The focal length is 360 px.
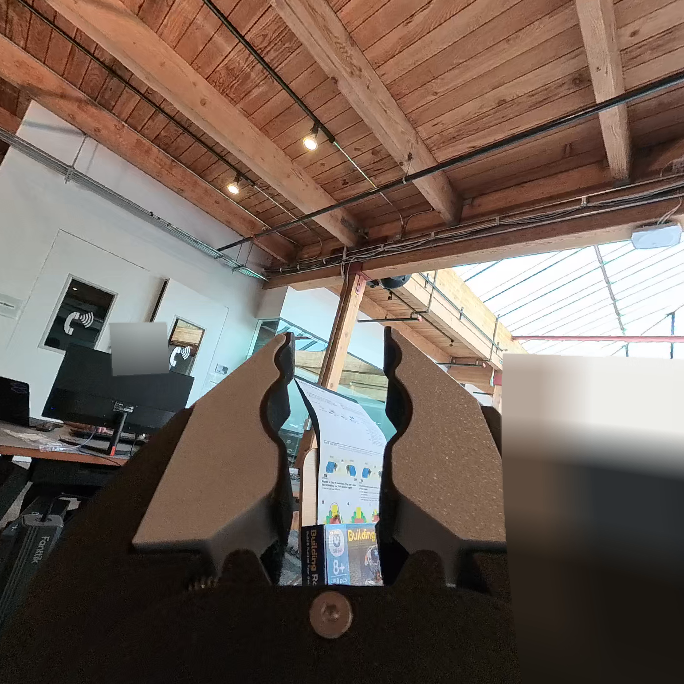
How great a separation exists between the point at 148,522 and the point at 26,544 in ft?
1.808

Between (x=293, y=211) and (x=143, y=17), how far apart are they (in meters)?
2.054

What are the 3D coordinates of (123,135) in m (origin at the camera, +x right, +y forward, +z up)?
(-2.164, 3.677, 2.006)

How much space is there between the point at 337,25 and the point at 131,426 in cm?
255.3

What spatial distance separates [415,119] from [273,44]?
109.6 cm

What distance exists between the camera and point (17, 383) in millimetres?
1568

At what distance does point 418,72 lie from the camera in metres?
2.482

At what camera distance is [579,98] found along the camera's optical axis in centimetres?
236.9

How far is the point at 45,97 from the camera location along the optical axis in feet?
10.728

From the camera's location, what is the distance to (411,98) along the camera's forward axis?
8.732 ft

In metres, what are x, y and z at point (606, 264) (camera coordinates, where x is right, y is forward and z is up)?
(3.459, 4.787, 0.981)

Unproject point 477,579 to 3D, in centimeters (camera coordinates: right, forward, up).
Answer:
(2.2, 5.6, -4.0)

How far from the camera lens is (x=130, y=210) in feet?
14.010

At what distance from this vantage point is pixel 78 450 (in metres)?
1.427

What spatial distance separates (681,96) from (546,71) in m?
0.782

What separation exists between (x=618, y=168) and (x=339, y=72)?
6.214ft

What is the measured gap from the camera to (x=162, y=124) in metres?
3.579

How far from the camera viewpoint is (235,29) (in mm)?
2430
